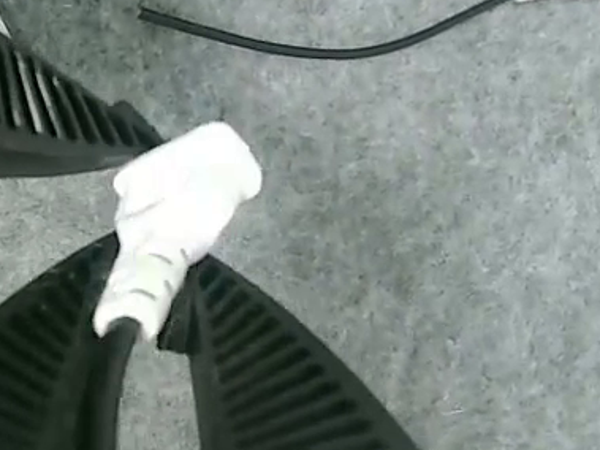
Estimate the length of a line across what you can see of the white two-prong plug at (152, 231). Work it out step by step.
Actual span: about 4.0 cm
Edges: (95, 312), (228, 126)
Span in the image = sqrt((228 - 95)^2 + (312 - 126)^2) = 229 px
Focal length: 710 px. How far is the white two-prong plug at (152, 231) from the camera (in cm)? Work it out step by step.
Distance = focal length * actual span / span in the image = 710 * 4.0 / 229 = 12.4 cm
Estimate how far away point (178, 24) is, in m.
0.218
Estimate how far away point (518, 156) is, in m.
0.257
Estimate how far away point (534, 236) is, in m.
0.265
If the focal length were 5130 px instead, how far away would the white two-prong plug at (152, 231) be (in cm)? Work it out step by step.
Distance = focal length * actual span / span in the image = 5130 * 4.0 / 229 = 89.6 cm
